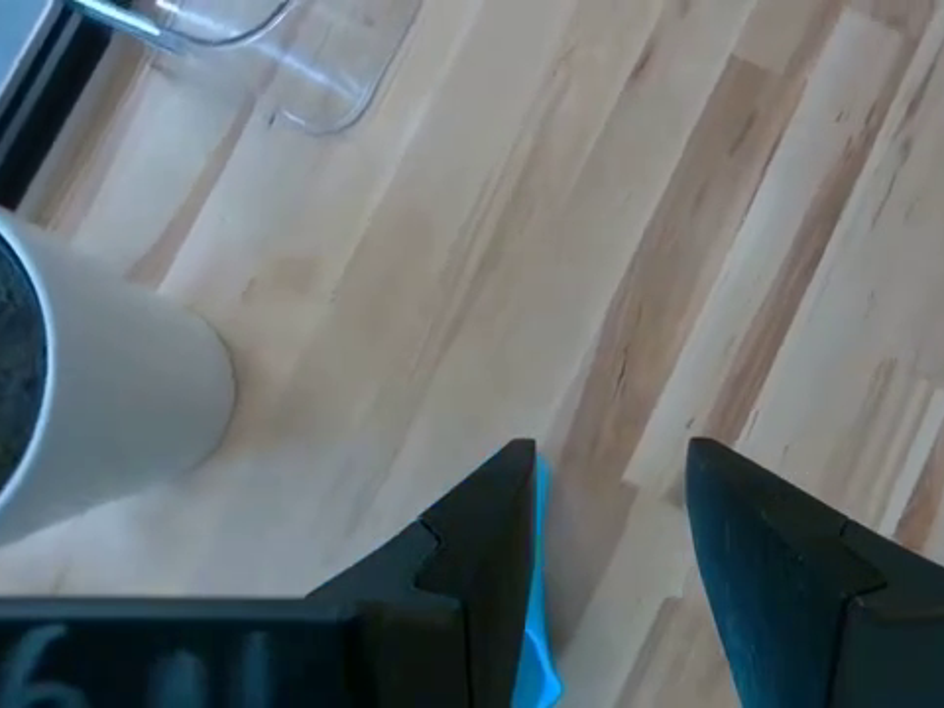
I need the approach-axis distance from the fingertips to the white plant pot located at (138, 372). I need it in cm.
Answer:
13.0
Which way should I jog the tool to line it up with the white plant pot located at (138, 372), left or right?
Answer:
left
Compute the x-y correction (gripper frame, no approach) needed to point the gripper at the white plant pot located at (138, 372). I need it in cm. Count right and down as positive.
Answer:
-17.3, 3.2
